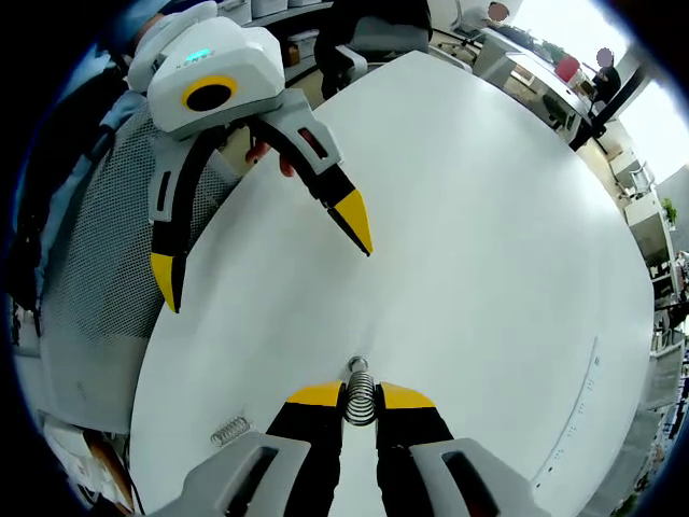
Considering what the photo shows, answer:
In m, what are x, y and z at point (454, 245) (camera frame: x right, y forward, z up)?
(0.106, 0.225, 0.031)

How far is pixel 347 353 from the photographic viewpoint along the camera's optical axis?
0.645 feet

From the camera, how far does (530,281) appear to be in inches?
8.71

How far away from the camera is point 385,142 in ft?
0.82

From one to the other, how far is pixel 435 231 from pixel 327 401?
0.20 metres

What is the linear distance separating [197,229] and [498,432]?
1.437 ft

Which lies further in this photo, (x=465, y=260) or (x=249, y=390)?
(x=465, y=260)

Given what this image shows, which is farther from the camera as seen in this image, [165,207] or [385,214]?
[385,214]

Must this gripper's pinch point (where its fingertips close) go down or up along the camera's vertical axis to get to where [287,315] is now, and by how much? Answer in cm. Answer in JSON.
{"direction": "up", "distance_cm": 2.4}

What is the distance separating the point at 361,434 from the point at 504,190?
0.34 metres

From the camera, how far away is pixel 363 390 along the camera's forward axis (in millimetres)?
102

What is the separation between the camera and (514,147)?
0.28 m

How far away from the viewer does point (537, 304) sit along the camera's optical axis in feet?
0.71

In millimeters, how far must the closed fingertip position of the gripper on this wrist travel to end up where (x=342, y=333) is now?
77

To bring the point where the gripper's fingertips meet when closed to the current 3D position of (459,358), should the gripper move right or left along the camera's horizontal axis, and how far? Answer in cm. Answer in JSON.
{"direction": "right", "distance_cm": 10.0}

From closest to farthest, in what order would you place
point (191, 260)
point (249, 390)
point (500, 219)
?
point (249, 390)
point (191, 260)
point (500, 219)

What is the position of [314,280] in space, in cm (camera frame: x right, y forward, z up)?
(-3.7, 21.0, -0.6)

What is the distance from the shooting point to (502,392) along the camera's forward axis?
7.54 inches

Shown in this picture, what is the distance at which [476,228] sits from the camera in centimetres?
23.1

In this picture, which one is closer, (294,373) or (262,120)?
(262,120)

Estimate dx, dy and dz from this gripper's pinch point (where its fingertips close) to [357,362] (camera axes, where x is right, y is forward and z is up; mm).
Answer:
(-1, 68, -17)

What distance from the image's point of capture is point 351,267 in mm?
214

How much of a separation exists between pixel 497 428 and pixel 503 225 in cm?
24.6

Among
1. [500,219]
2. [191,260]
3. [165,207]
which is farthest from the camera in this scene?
[500,219]

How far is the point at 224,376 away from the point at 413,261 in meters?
0.22

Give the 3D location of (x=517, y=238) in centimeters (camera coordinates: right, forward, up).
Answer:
(20.5, 23.3, 4.5)

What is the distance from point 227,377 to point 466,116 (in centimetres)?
49.0
